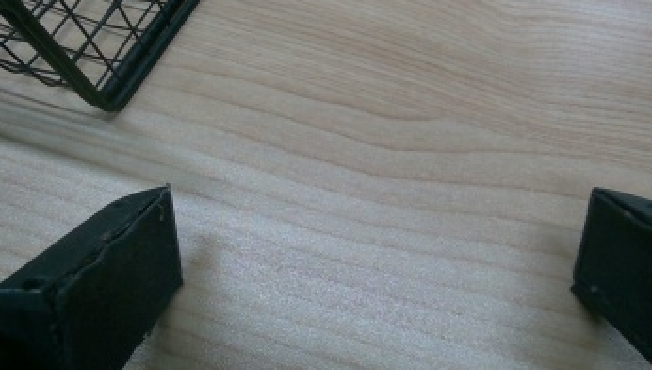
The surface at column 87, row 180 lies at a distance from the surface at column 232, row 91 of about 0.046 m.
The surface at column 25, row 74 lies at a distance from the surface at column 588, row 44 of about 0.175 m.
The surface at column 634, row 61 lies at a distance from the surface at column 277, row 21 of about 0.112 m.
Along the camera's viewing axis, the surface at column 25, row 74 is 0.127 m out.
